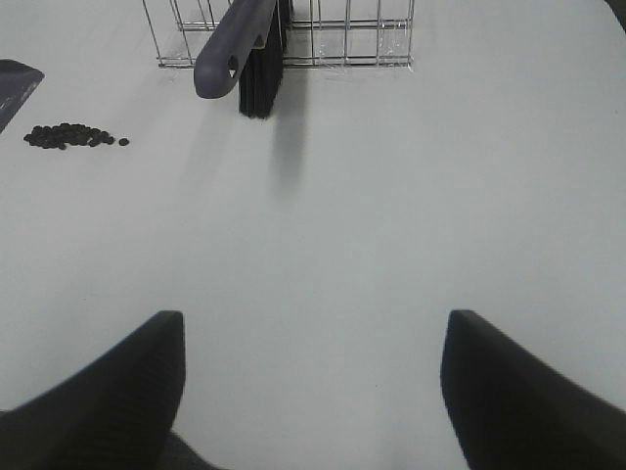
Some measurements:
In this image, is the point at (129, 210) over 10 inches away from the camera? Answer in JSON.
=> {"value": true}
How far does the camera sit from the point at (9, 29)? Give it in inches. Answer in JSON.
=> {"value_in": 25.6}
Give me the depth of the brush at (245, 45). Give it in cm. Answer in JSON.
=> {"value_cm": 38.3}
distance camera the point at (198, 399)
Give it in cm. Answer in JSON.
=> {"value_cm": 34.0}
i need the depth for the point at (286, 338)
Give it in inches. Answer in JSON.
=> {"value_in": 14.3}
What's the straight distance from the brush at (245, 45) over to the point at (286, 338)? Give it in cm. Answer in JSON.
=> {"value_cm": 22.7}
